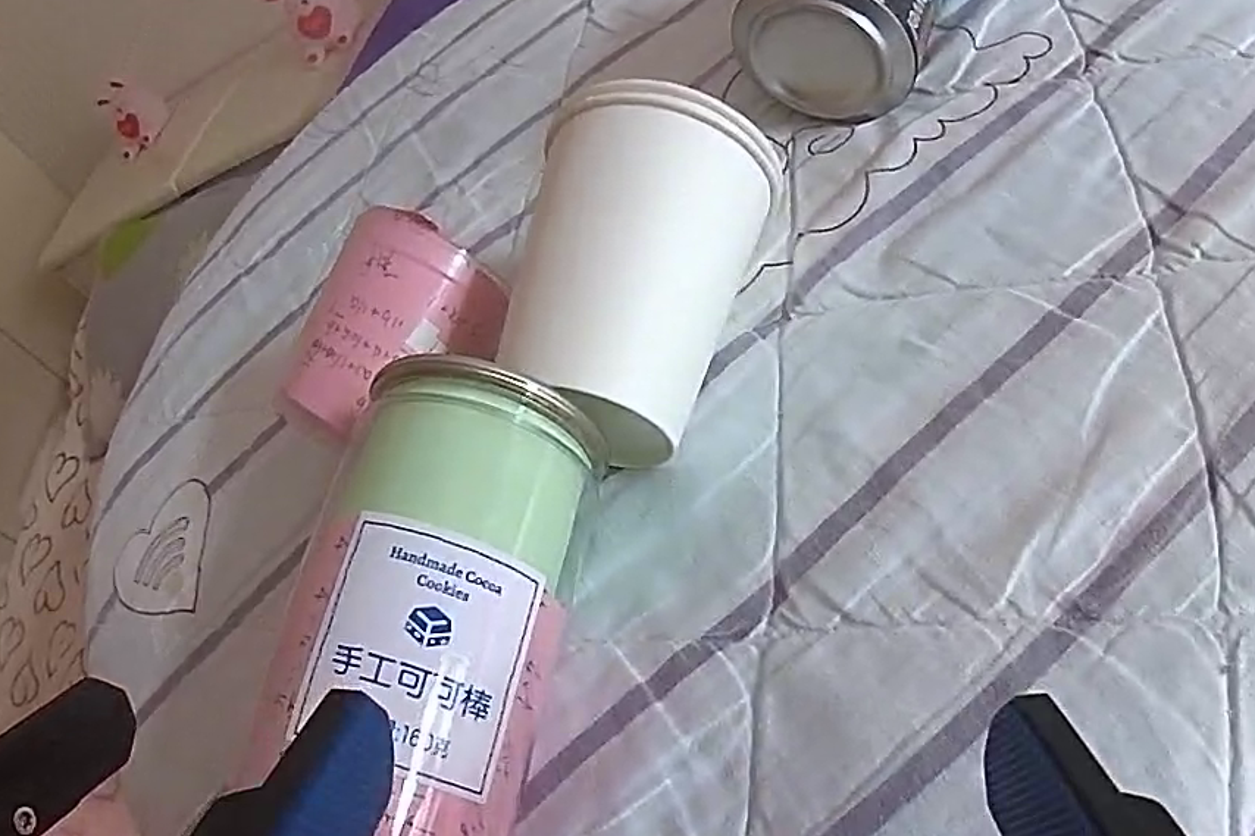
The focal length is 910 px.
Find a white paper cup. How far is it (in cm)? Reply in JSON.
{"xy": [644, 266], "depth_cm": 22.8}
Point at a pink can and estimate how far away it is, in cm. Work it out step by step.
Position in the image: (387, 332)
Opposite edges: (344, 440), (447, 239)
Size in the image = sqrt((447 - 344)^2 + (440 - 239)^2) = 226 px
Real size: about 6.6 cm
Distance from the camera = focal length * real size / size in the image = 910 * 6.6 / 226 = 26.6 cm
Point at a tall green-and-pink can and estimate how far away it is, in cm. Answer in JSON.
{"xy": [446, 656], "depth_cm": 18.3}
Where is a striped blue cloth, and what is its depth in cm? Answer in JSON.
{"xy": [997, 494], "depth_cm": 20.6}
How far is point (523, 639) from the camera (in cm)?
19.8
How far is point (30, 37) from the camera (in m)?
1.360
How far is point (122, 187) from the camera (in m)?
1.359
